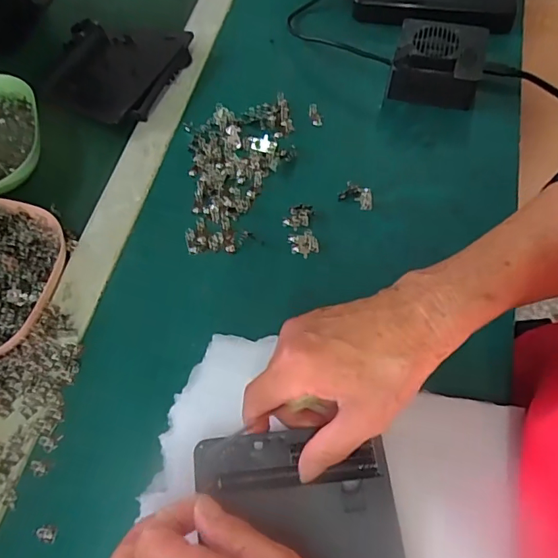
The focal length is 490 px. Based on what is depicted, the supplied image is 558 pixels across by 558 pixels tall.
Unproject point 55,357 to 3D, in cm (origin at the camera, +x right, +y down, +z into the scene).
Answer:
(-16.0, 5.6, 34.0)

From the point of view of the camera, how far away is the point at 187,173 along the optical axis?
425 mm

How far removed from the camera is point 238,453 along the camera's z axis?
0.952ft

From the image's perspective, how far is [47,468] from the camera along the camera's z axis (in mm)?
312

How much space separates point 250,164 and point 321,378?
0.749ft

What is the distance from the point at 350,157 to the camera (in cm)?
42.9

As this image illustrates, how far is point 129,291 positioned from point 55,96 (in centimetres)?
22.3

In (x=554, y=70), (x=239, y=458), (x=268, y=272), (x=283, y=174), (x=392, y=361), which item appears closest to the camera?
(x=392, y=361)

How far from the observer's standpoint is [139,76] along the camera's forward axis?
45.4cm

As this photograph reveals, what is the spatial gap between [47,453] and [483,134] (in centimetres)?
42.8

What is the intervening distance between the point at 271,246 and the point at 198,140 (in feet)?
0.416

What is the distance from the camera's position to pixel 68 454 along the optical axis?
318mm

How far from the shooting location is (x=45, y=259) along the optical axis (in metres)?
0.376

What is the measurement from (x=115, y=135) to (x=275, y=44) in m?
0.191

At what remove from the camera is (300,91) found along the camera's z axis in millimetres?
460

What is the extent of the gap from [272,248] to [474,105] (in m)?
0.230

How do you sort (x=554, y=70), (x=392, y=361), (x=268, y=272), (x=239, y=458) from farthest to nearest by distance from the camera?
(x=554, y=70), (x=268, y=272), (x=239, y=458), (x=392, y=361)

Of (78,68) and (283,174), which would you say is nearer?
(283,174)

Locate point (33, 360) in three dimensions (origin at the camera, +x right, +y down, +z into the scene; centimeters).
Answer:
(-17.5, 5.8, 33.9)

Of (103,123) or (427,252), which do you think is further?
(103,123)

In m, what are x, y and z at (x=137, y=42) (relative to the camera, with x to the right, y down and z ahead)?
(-0.142, -0.237, 0.480)

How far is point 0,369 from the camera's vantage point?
33.6 cm
